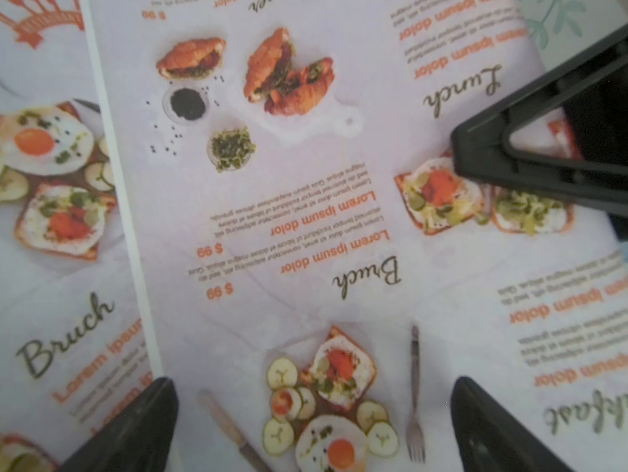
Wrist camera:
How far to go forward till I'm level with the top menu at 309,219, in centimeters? 4.3 cm more.
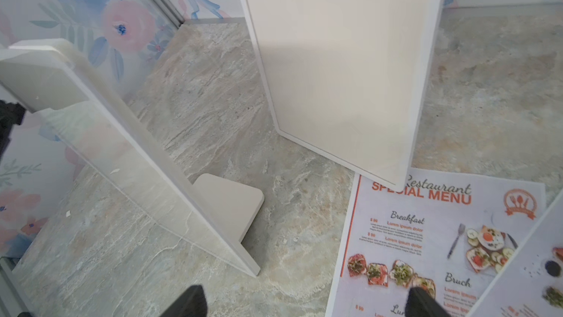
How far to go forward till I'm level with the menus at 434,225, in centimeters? 17.4 cm more.
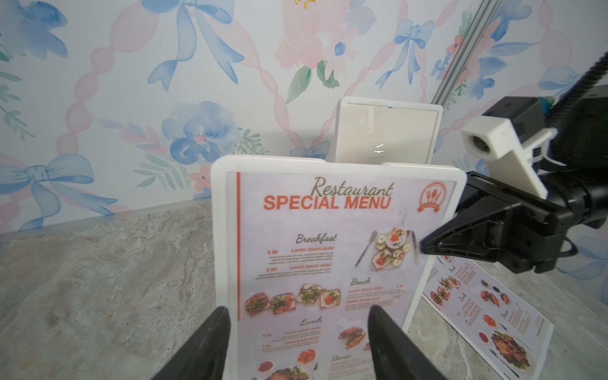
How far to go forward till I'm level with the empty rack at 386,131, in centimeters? 33.4 cm more.
